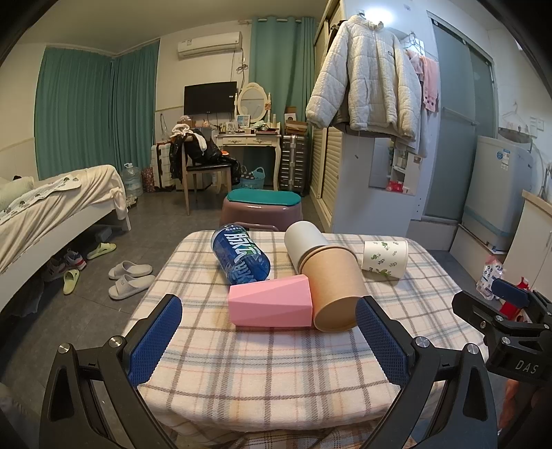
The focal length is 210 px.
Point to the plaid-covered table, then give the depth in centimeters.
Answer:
(269, 363), 21.1 centimeters

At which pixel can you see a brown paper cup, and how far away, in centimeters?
(335,290), 22.6 centimeters

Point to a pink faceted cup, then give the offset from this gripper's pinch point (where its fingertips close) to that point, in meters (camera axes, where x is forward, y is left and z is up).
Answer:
(271, 306), offset (0.102, -0.004, -0.044)

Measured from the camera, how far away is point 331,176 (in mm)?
1695

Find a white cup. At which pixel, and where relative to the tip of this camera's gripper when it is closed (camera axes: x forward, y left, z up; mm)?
[304, 242], offset (201, -57, 26)

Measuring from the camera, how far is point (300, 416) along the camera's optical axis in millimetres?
151

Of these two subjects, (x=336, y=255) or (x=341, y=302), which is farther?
(x=336, y=255)

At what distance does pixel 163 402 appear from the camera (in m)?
0.15

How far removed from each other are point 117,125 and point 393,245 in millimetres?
4006

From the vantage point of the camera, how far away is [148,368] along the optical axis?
6.5 cm

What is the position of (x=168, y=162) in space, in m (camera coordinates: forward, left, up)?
(2.386, 1.264, 0.944)

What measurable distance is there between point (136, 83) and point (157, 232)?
2.75 metres

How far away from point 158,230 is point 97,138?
2.43m

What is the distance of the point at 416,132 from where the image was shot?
0.80 metres

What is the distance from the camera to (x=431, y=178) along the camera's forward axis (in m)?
1.19

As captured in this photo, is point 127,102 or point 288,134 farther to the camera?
point 127,102

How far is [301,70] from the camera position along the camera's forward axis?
2.08 m

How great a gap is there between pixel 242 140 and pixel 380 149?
151.5 centimetres

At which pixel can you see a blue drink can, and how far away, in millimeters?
(242, 256), 291 millimeters

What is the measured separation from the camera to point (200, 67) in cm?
210.4

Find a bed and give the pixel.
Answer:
[52,207]

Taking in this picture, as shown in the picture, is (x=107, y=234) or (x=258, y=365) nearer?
(x=258, y=365)

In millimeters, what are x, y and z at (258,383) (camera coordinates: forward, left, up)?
(187, 10, -155)
